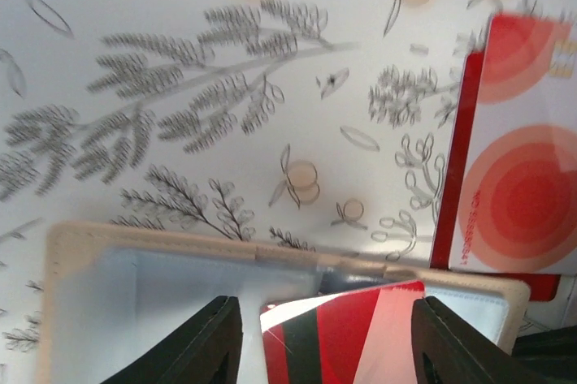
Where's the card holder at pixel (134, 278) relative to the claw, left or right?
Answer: left
